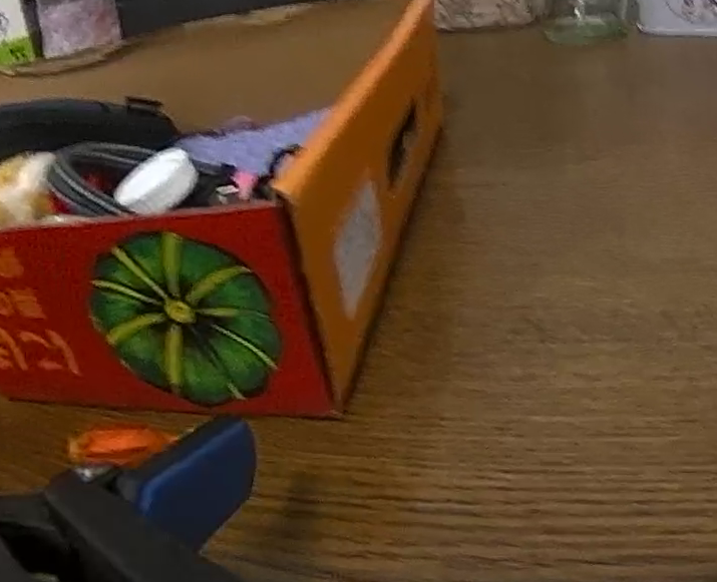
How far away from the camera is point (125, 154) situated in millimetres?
299

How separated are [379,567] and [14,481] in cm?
12.8

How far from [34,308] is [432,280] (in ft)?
0.455

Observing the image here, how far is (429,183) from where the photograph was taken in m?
0.335

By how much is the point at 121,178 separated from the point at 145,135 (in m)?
0.103

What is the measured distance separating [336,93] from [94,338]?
9.00 inches

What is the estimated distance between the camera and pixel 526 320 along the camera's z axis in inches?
9.44

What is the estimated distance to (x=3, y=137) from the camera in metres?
0.315

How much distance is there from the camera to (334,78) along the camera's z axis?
1.299 ft

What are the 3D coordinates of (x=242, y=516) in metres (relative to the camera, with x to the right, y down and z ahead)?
(-0.033, 0.061, 0.195)

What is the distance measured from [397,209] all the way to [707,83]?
23.0 cm

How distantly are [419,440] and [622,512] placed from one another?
0.061 m

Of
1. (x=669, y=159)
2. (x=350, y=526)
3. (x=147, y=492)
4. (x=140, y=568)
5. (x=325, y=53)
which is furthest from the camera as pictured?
(x=325, y=53)

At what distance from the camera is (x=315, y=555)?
179 millimetres

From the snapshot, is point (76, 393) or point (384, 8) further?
point (384, 8)

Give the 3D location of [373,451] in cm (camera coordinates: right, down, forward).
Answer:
(0.3, 4.5, 20.5)

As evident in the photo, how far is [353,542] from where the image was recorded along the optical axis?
181 millimetres

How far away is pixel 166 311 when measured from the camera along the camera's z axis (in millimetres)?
205

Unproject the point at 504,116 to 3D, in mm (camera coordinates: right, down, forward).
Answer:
(77, -93, 387)

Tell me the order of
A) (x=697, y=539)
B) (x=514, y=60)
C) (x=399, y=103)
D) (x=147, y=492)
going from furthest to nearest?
(x=514, y=60) → (x=399, y=103) → (x=697, y=539) → (x=147, y=492)

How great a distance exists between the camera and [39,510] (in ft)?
0.287

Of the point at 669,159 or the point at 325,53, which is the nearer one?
the point at 669,159
